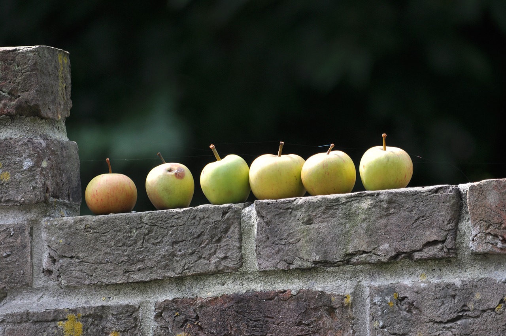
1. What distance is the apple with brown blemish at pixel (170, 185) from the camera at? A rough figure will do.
1.00 m
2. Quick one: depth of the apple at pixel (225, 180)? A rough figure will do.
0.97 m
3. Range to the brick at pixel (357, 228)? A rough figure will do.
0.87 m
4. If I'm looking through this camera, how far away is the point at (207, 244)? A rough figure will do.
0.92 m
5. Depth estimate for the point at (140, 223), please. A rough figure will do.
0.94 m
